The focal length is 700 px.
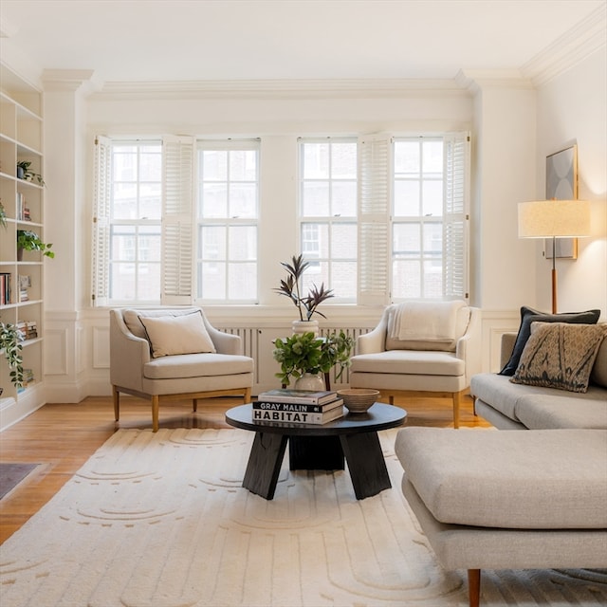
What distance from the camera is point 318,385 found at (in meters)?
3.71

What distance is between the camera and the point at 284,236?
242 inches

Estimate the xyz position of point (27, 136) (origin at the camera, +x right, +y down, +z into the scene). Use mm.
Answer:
(-2237, -1359, 5723)

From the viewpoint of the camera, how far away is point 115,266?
6.23m

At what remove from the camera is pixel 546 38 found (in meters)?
4.93

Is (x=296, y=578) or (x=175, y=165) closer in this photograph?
(x=296, y=578)

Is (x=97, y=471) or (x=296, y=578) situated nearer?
(x=296, y=578)

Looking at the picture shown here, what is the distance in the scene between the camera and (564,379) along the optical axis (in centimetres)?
374

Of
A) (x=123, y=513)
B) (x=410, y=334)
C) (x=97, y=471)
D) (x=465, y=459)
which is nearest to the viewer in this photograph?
(x=465, y=459)

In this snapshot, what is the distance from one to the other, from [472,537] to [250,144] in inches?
184

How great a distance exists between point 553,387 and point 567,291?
5.21 ft

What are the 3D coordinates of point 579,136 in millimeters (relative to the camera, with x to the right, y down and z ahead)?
(1942, -1180, 4969)

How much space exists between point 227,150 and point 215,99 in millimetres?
443

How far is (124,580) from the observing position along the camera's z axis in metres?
2.42

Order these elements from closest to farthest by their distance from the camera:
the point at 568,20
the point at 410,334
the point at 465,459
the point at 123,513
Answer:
the point at 465,459 → the point at 123,513 → the point at 568,20 → the point at 410,334

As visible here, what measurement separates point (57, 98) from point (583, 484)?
16.9ft

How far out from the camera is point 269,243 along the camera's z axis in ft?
20.2

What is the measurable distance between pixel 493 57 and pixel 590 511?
13.7 ft

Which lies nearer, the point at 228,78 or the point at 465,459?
the point at 465,459

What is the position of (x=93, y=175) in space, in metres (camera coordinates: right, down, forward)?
(-1.80, -1.09, 6.03)

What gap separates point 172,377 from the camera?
187 inches

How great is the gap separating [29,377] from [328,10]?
3.50 metres

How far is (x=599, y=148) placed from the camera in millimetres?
4637
